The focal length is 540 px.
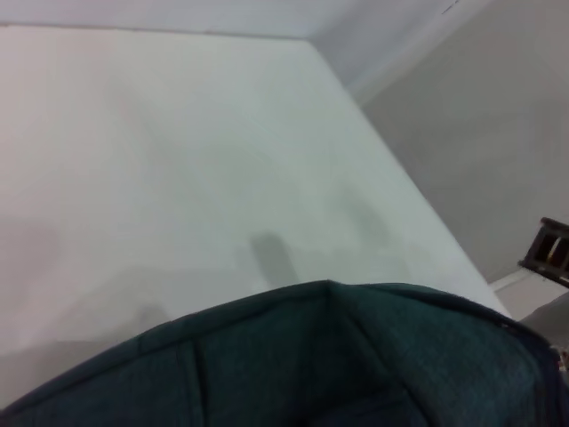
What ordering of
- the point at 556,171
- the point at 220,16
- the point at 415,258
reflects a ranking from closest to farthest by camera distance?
the point at 220,16
the point at 415,258
the point at 556,171

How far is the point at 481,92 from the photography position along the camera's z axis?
4.577 feet

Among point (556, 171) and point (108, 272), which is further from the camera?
point (556, 171)

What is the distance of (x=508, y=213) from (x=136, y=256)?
1.325m

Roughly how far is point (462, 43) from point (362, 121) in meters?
0.757

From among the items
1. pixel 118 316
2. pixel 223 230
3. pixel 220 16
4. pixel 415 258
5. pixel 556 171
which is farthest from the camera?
pixel 556 171

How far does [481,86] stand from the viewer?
139.1 centimetres

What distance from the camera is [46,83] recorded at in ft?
1.248

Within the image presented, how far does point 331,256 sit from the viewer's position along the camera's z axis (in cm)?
53.1

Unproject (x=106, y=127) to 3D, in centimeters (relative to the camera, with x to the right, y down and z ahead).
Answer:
(-12.7, -6.5, 40.1)

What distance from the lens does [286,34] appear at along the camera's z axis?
0.709 meters

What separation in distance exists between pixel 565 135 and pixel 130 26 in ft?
4.005

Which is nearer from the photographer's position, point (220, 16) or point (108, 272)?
point (108, 272)

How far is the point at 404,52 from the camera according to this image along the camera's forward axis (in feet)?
4.049

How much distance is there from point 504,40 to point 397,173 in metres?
0.790

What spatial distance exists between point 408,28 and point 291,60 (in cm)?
46.0

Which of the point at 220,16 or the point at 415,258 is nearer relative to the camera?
the point at 220,16

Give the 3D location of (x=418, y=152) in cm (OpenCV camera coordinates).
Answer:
(38.7, -17.6, 150.9)

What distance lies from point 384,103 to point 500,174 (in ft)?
1.183

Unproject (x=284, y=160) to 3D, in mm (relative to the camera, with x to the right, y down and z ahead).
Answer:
(6, -57, 562)

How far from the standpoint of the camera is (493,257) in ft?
5.044

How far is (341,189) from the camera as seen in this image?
2.035 ft

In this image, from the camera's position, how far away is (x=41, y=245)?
1.036 ft
